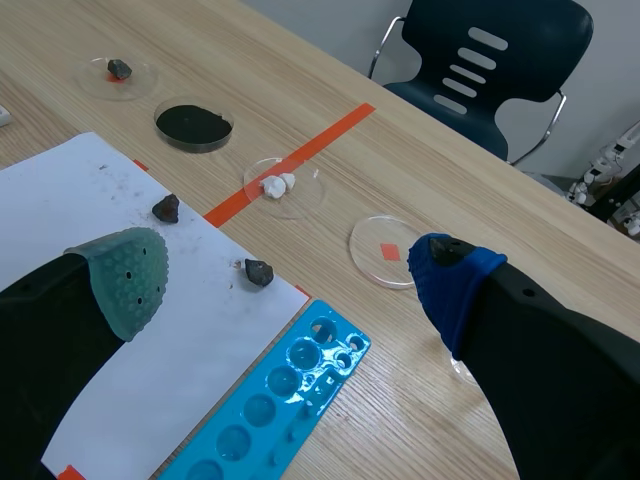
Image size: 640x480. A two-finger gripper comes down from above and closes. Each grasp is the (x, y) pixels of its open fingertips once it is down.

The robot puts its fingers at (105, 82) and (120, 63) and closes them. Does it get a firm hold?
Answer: Yes

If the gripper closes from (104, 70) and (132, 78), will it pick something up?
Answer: Yes

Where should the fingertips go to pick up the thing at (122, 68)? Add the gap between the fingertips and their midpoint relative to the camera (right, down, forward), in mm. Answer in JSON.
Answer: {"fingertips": [[105, 60], [132, 86]], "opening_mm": 62, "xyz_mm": [-258, -204, 481]}

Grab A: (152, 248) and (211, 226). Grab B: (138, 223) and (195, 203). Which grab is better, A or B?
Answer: B

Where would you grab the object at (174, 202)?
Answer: [[140, 216], [191, 212]]

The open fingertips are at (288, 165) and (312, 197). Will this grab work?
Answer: No

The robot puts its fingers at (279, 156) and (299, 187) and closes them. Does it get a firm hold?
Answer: No

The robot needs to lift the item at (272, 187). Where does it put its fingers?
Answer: [[242, 175], [307, 199]]

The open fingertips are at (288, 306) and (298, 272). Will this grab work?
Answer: No

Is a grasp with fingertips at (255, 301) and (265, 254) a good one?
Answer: Yes

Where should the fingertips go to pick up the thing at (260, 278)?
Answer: [[231, 271], [282, 281]]

